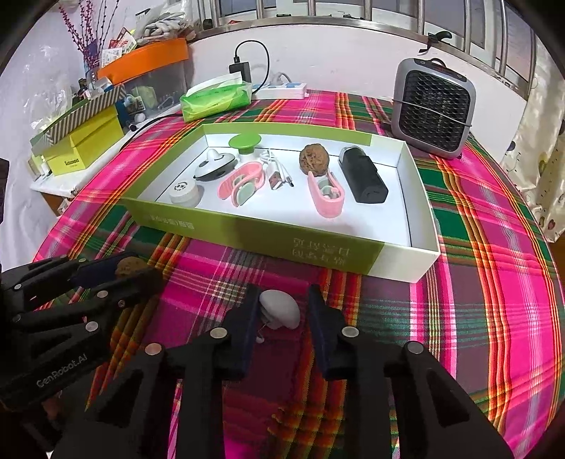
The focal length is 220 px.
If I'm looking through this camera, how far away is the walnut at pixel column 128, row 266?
12.1 centimetres
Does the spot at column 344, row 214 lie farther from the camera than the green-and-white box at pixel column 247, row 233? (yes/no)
yes
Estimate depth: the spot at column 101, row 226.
18.3 centimetres
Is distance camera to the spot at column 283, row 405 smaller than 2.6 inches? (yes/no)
no
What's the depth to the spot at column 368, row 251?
11.4 centimetres
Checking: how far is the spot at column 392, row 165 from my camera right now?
20.8 centimetres
